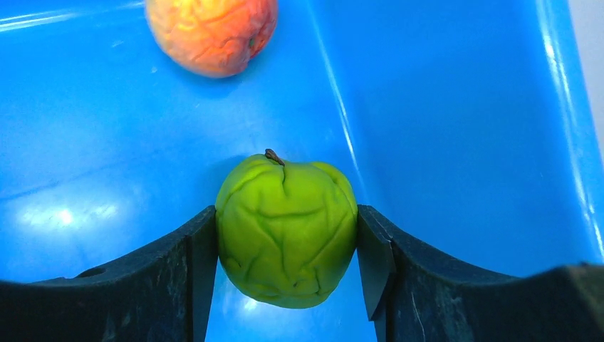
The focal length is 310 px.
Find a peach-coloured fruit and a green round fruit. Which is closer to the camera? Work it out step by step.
Peach-coloured fruit: at (211, 32), depth ≈ 13.8 cm
Green round fruit: at (286, 231), depth ≈ 11.2 cm
Comparison: 11.2 < 13.8
Closer to the camera: green round fruit
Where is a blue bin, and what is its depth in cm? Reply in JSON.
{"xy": [441, 107], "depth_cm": 14.6}
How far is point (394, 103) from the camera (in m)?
0.172
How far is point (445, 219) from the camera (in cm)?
16.9
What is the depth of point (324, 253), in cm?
11.6
